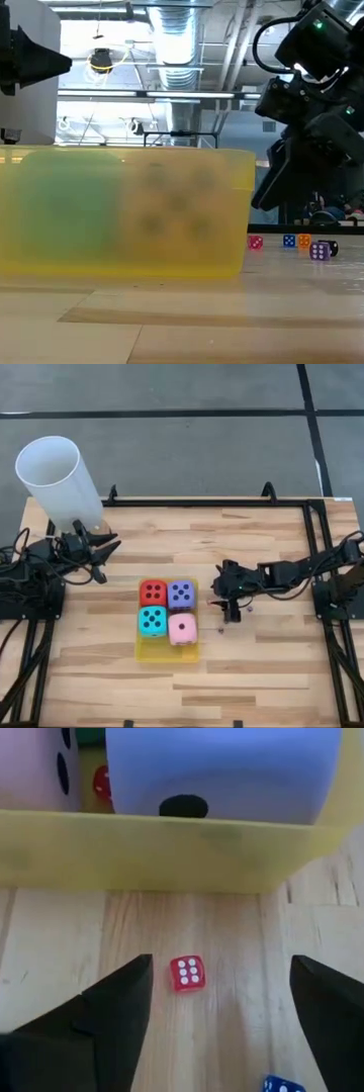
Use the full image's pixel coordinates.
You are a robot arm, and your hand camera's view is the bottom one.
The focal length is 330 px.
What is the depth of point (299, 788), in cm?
10.7
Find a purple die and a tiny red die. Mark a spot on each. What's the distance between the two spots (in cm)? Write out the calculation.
Purple die: at (221, 770), depth ≈ 10.0 cm
Tiny red die: at (188, 974), depth ≈ 14.0 cm
Gap in the image plane ≈ 7.1 cm
Depth gap = 14.0 − 10.0 = 4.0 cm
Distance = √(gap in the image plane² + depth gap²) = √(7.1² + 4.0²) = 8.1 cm
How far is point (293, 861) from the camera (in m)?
0.132
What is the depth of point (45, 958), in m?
0.150
